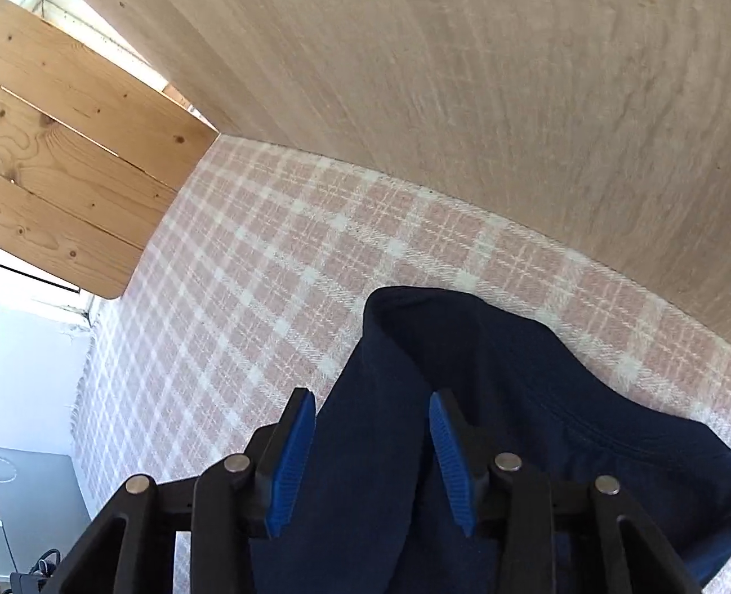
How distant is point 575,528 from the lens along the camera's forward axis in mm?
55

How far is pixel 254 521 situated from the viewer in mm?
58

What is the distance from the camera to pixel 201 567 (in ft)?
0.134

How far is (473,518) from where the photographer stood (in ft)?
0.200

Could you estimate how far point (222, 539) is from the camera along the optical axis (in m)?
0.048

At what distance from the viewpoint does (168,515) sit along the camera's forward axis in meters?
0.058

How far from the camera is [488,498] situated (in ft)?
0.214

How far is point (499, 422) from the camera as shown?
179 millimetres

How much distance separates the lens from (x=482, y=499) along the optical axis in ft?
0.213
